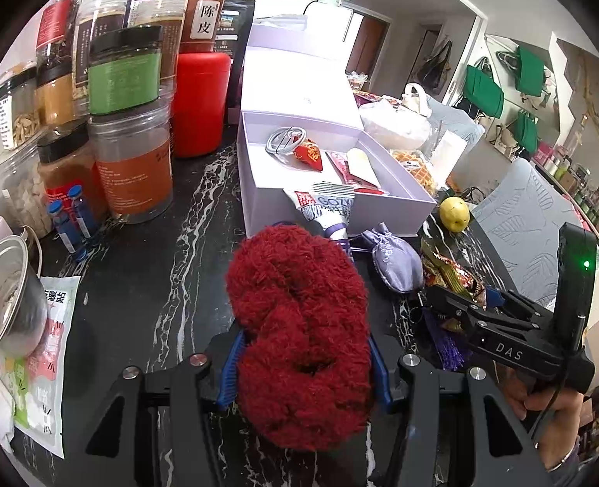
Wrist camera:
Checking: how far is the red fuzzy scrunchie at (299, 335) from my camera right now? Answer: About 0.082 m.
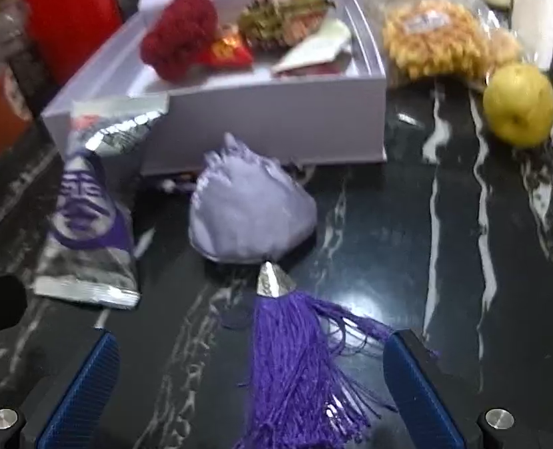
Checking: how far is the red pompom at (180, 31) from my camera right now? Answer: About 0.300 m.
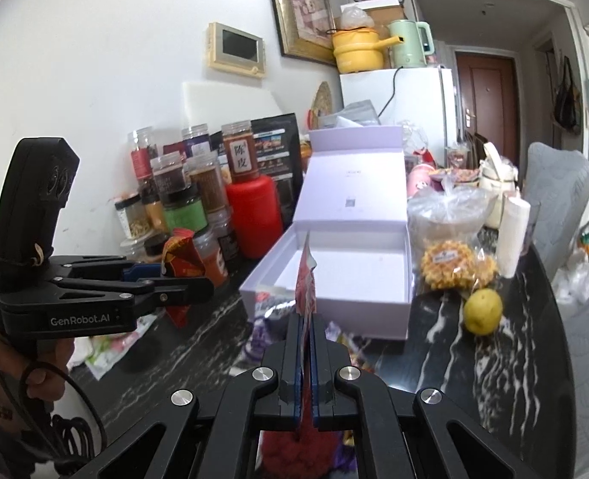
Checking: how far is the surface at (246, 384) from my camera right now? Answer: About 0.072 m.
